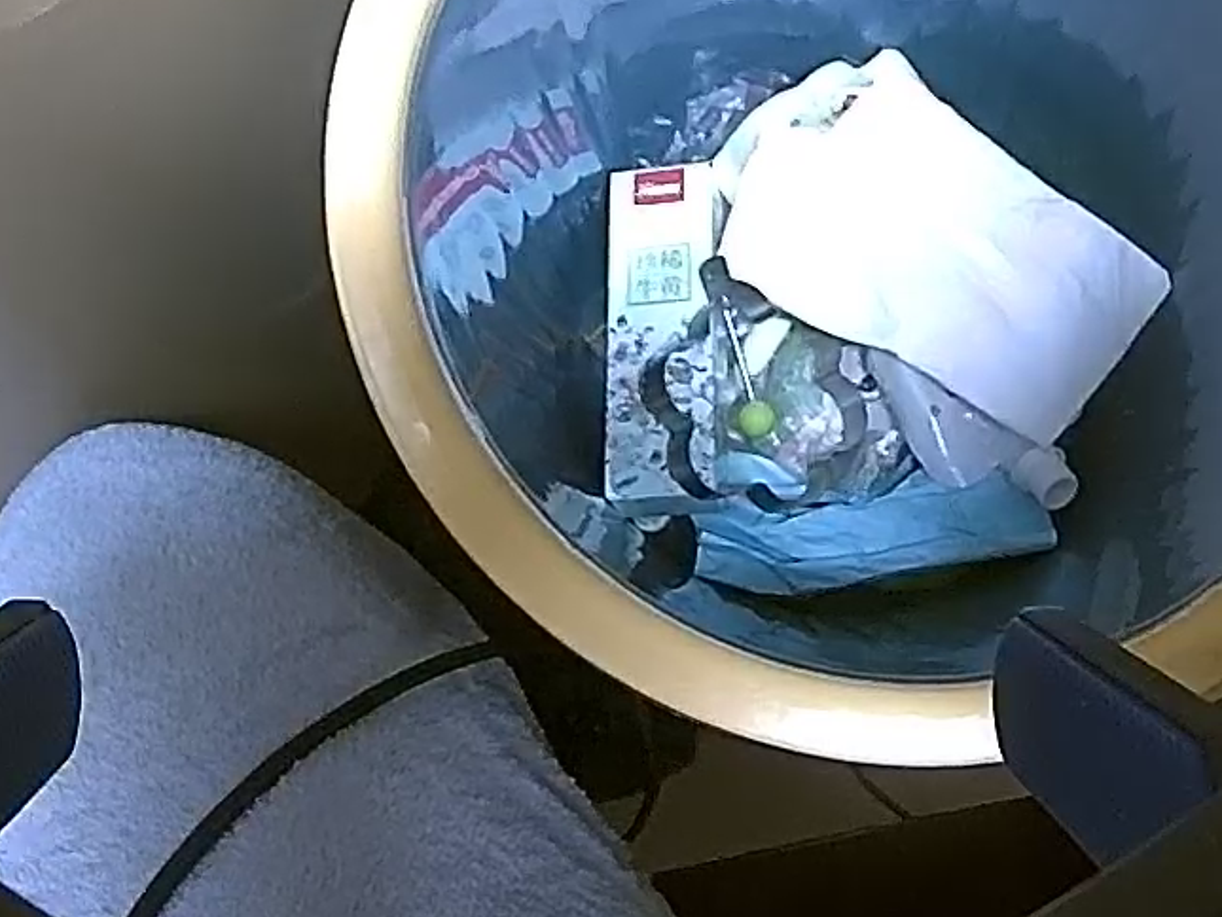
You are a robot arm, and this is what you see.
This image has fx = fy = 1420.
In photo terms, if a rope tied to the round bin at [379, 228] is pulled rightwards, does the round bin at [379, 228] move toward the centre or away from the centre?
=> Toward the centre.
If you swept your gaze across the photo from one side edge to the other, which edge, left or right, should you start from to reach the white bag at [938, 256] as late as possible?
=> Left.
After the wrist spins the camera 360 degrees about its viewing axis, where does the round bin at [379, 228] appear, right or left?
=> Left.
